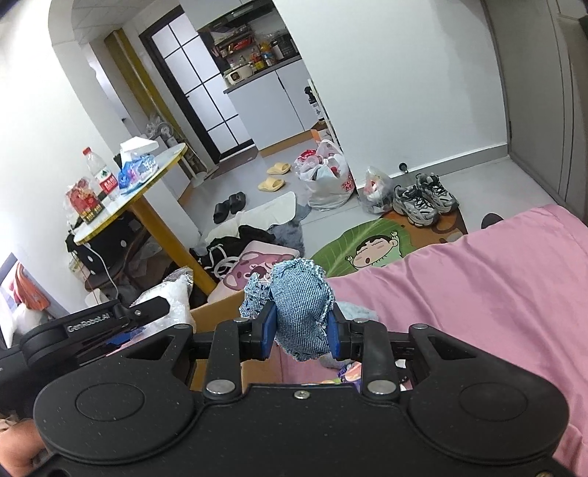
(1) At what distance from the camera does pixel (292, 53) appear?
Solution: The depth is 202.6 cm.
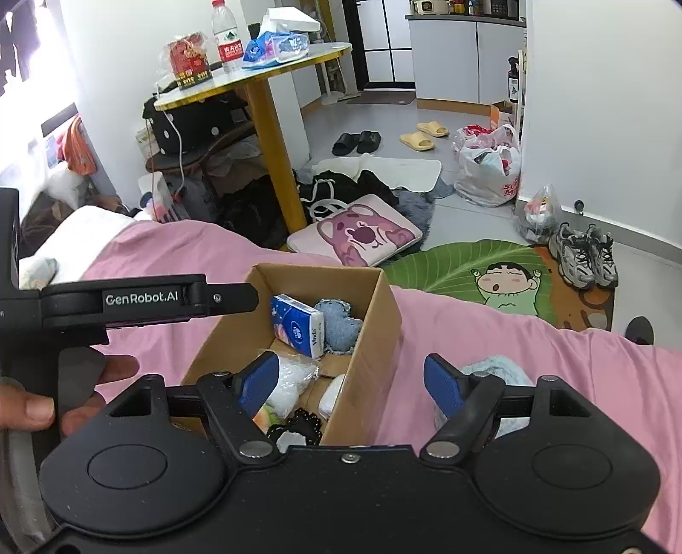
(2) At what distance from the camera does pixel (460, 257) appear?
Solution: The depth is 105.3 cm.
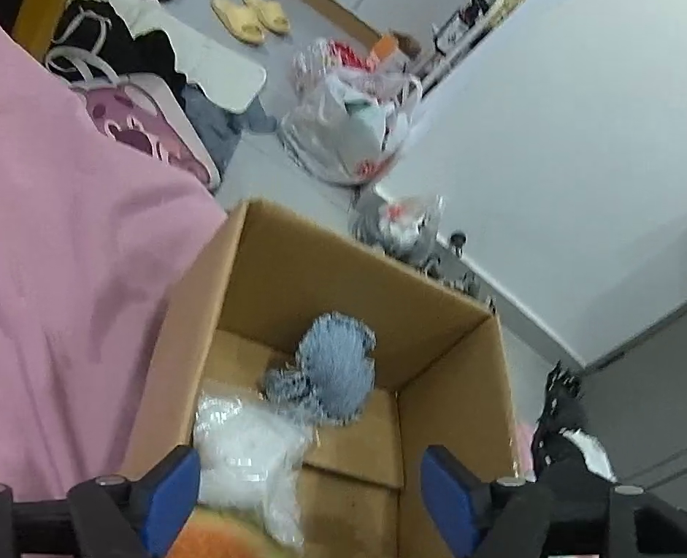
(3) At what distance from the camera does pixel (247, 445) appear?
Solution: The depth is 24.0 cm.
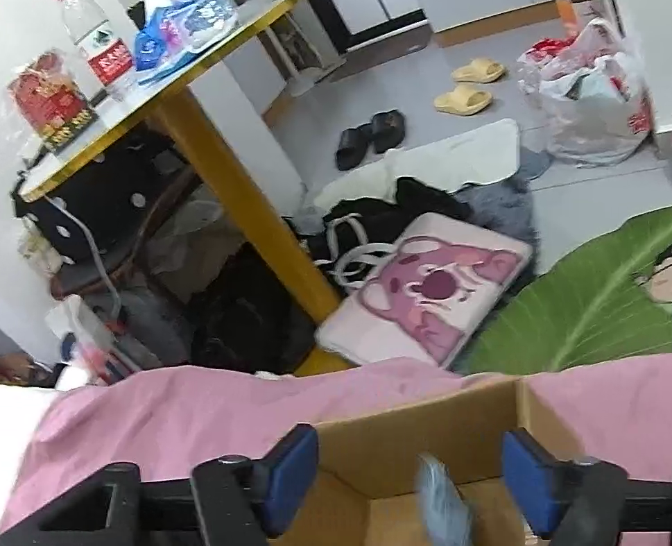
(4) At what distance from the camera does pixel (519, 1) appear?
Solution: The depth is 193.8 cm.
